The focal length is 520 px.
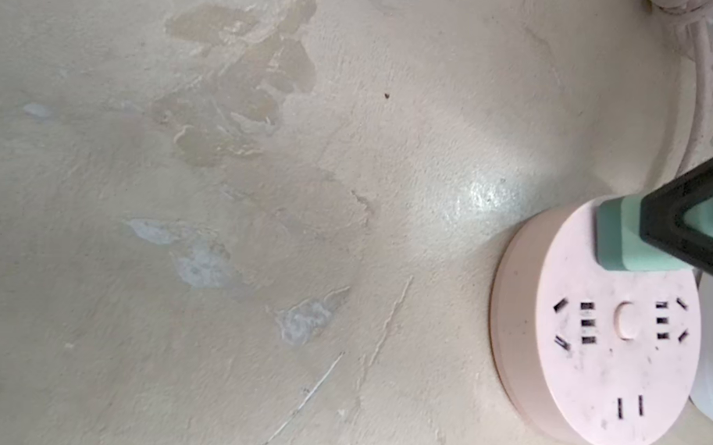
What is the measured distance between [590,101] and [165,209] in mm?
199

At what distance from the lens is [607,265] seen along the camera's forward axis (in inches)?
7.87

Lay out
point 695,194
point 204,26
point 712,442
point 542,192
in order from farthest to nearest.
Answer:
point 712,442
point 542,192
point 204,26
point 695,194

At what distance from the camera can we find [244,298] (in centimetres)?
17.8

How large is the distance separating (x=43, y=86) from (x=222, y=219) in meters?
0.059

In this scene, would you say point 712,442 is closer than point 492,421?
No

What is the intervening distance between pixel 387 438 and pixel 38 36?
16.1cm

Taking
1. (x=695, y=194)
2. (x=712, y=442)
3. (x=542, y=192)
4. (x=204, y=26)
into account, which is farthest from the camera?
(x=712, y=442)

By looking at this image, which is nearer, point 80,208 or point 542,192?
point 80,208

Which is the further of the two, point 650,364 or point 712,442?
point 712,442

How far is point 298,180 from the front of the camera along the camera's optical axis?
192 millimetres

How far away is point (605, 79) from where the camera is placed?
0.856 feet

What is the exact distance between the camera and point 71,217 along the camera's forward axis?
16.4 cm

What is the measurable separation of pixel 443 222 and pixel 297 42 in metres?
0.082

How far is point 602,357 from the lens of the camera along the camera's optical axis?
19.6cm

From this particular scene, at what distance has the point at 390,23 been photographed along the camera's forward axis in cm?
21.7

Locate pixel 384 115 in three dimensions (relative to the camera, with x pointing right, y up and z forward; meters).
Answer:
(0.012, 0.037, 0.210)

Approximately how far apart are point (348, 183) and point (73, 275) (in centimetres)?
9.1

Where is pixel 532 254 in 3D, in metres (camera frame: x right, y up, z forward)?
(0.070, -0.012, 0.201)

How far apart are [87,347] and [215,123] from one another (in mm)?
76

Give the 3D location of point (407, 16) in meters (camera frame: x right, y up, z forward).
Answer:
(0.022, 0.076, 0.221)

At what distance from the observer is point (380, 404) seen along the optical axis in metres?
0.189

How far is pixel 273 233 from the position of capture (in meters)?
0.185
